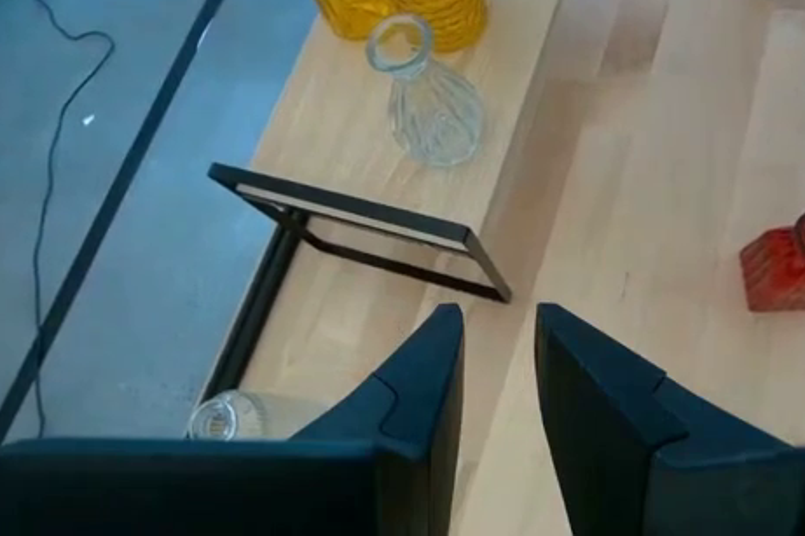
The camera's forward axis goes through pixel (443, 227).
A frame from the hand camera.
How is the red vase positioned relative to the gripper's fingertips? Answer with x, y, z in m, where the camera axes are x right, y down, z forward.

(0.228, 0.003, 0.272)

